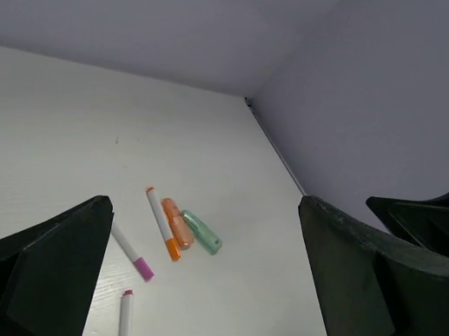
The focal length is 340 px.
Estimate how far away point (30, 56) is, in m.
0.583
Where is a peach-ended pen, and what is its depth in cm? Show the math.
Location: (152, 196)
Opposite edges: (148, 187), (177, 260)
Size in pixels = √((177 - 148)² + (260 - 187)²) = 79 px
Physical size ≈ 12.5 cm
Distance = focal length · physical size / size in pixels = 340 · 12.5 / 79 = 53.8 cm
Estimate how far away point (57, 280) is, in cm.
10.0
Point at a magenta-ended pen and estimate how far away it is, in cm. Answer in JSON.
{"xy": [142, 267], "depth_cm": 44.7}
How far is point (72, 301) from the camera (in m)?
0.110
